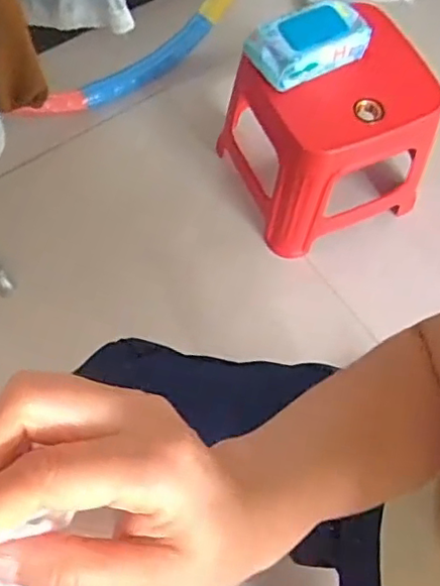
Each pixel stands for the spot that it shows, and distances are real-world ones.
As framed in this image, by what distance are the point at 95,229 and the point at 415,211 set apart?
2.163 ft

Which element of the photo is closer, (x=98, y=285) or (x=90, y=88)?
(x=90, y=88)

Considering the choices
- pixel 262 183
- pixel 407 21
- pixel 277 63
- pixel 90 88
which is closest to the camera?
pixel 277 63

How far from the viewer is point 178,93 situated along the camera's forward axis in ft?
4.171

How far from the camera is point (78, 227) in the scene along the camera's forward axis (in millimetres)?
1312

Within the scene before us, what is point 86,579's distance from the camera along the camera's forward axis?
19.5cm

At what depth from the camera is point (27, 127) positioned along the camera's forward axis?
1.144m

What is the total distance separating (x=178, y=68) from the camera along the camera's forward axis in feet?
4.160

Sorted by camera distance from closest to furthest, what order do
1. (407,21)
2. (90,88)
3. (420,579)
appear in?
(420,579)
(90,88)
(407,21)

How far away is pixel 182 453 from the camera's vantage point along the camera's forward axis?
0.667 ft

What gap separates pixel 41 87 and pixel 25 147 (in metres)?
0.325

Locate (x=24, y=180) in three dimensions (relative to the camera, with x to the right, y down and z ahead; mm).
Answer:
(-393, -228, 1214)

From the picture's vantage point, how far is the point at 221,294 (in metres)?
1.384

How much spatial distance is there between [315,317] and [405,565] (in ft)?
3.116

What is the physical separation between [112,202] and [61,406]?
3.709 ft

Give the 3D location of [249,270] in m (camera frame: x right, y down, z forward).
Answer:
(0.065, -0.050, 1.351)

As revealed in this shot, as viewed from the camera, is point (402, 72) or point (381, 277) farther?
point (381, 277)

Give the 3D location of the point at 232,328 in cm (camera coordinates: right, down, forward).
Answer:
(2.8, 7.9, 140.7)

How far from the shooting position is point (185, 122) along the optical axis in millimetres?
1279

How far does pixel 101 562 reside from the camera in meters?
0.198

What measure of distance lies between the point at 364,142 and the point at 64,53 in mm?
813

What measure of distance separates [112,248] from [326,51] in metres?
0.664

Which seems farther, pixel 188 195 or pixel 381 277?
pixel 188 195
